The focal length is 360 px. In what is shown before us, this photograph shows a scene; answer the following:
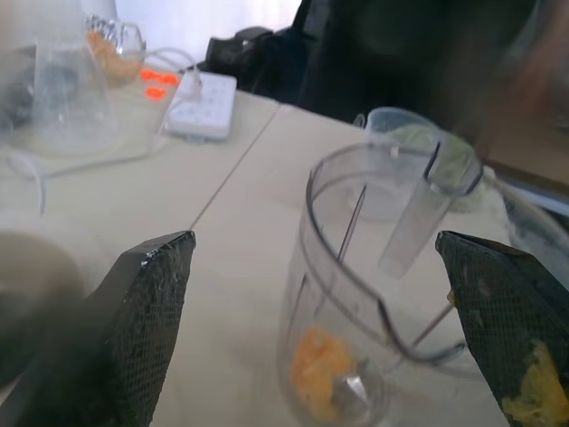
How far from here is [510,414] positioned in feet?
0.222

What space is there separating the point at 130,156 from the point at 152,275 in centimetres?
40.5

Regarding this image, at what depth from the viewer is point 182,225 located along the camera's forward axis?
362mm

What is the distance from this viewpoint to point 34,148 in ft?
1.344

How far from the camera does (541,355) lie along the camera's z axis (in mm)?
62

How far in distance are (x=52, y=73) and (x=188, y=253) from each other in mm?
426

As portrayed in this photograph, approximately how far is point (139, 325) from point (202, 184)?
1.209 feet

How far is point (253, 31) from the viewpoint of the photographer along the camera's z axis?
108.8 centimetres

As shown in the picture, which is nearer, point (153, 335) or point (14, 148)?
point (153, 335)

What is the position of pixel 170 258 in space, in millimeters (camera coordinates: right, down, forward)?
(-26, 10, 82)

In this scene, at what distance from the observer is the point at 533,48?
2.866 feet

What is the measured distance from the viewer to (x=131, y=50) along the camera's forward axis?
2.046ft

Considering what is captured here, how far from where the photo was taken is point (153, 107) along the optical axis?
21.00 inches

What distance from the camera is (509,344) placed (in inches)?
2.74

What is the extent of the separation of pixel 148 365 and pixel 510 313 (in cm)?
7.1

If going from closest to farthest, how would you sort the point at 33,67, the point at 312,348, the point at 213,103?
the point at 312,348 → the point at 33,67 → the point at 213,103

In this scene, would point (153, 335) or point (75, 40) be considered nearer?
point (153, 335)

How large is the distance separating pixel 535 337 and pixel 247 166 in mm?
418

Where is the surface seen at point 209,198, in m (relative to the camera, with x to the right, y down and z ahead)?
(-0.085, -0.017, 0.403)

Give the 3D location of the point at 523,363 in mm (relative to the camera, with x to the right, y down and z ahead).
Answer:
(45, 28, 66)

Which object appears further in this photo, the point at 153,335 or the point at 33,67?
the point at 33,67

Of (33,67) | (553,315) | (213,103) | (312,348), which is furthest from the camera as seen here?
(213,103)

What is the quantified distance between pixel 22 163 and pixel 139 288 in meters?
0.425
